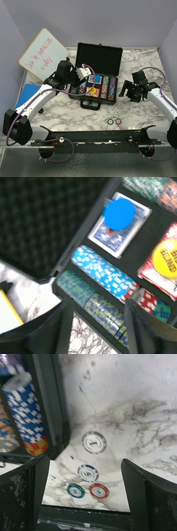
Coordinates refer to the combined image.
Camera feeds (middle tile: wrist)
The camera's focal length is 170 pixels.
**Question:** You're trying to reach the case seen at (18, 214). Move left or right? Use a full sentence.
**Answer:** Relative to the end effector, the case seen at (18, 214) falls on the left.

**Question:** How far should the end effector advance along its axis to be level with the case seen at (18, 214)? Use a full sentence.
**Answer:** The gripper's remaining advance to be level with the case seen at (18, 214) is 201 mm.

